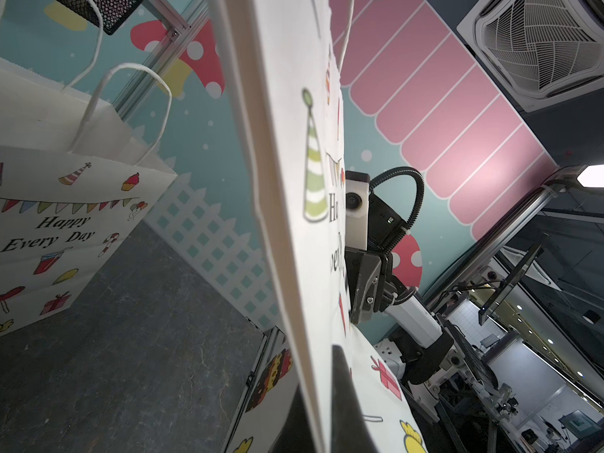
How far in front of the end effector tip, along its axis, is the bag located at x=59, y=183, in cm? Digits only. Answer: 16.4
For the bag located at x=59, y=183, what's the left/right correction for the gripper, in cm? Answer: left by 24.6
